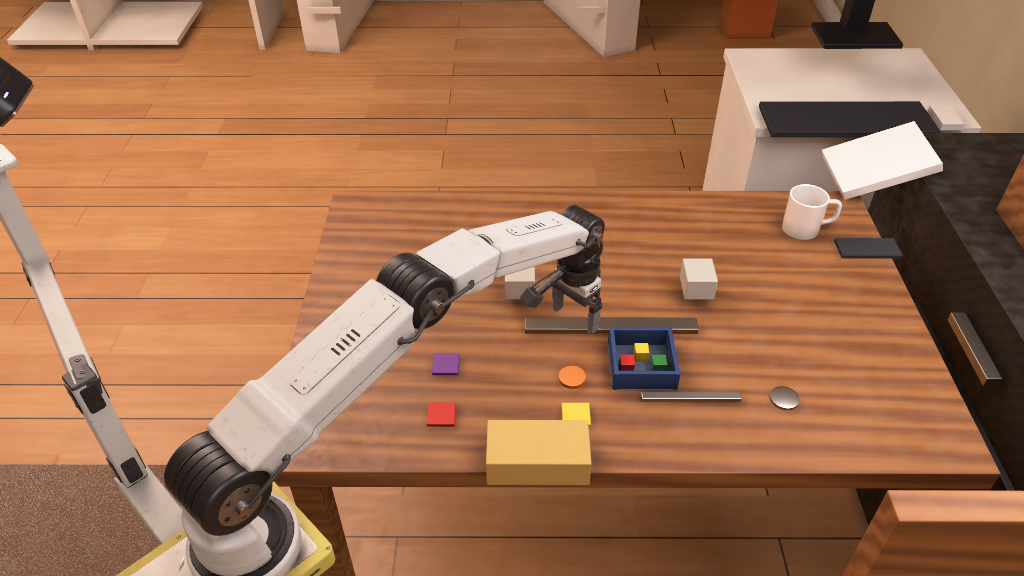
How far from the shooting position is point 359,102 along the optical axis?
380.6cm

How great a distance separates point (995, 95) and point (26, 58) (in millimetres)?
4336

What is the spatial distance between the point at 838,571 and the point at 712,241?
3.101ft

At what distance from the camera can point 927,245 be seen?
1876 millimetres

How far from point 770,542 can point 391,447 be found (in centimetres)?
120.9

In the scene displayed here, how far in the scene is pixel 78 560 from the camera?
6.929 ft

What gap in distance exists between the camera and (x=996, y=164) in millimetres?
1932

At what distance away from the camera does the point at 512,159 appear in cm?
346.0

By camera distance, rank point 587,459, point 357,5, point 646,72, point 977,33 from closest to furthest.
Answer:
point 587,459, point 977,33, point 646,72, point 357,5

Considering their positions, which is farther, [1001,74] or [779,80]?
[1001,74]

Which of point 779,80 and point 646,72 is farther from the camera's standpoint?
point 646,72

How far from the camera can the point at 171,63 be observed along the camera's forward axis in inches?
161.04

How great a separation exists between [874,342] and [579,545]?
94.8cm

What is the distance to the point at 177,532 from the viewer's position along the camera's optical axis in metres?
1.074

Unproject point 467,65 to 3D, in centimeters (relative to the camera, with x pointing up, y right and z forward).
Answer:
(109.3, -21.9, 406.1)

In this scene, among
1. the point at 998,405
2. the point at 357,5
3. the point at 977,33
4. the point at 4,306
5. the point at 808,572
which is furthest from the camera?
the point at 357,5

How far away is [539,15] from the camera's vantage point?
14.661ft

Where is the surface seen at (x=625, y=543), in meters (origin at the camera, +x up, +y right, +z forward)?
(-0.667, 0.296, 2.157)

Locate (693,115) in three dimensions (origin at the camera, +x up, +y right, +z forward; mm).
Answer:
(774, 814, 3709)

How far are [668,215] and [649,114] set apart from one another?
193.4 cm

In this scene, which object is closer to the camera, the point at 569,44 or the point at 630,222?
the point at 630,222

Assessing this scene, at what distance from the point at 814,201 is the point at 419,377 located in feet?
3.168

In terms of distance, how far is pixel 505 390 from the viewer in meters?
1.521
